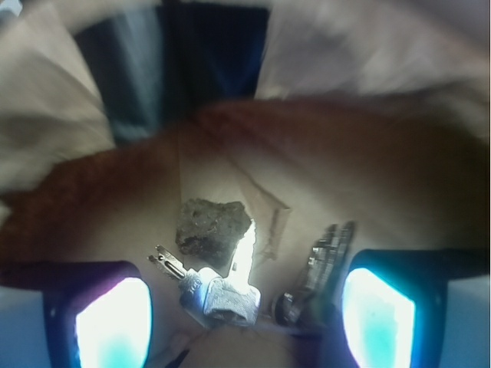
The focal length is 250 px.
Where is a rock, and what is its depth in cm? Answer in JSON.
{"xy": [211, 228], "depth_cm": 10.9}
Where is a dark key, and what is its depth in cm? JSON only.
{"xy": [322, 264], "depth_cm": 12.8}
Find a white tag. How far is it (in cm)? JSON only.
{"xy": [222, 295], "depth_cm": 12.2}
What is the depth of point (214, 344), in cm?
11.9
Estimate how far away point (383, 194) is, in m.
0.12
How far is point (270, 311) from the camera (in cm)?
12.2
